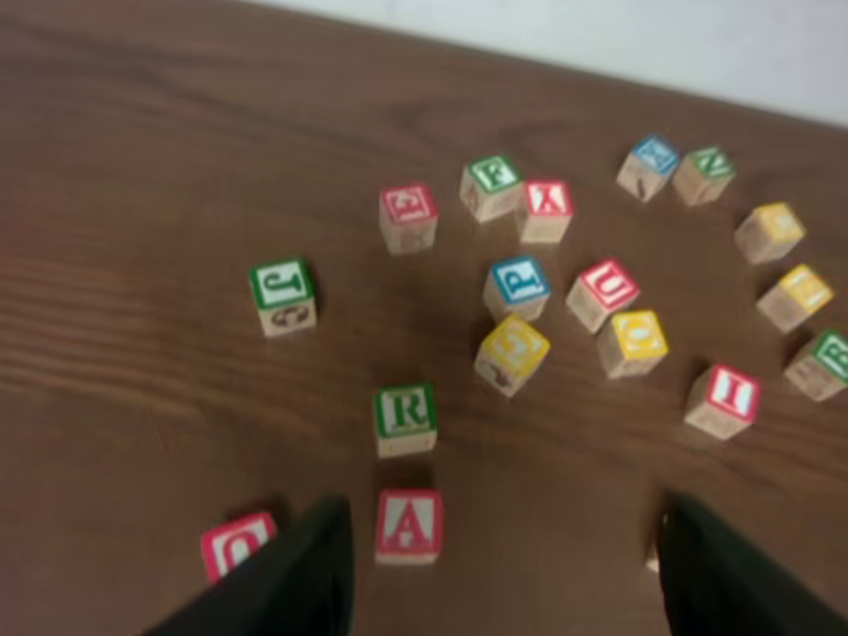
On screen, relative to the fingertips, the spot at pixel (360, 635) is lower.
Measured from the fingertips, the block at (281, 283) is 0.27 m away.
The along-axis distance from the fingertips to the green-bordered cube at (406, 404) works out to 0.19 m.
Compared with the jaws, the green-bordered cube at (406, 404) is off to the left.
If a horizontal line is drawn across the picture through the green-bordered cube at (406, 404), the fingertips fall below it.
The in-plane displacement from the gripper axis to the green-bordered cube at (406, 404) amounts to 0.05 m left and 0.11 m down.
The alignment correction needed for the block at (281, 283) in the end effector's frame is 0.12 m left and 0.06 m down.
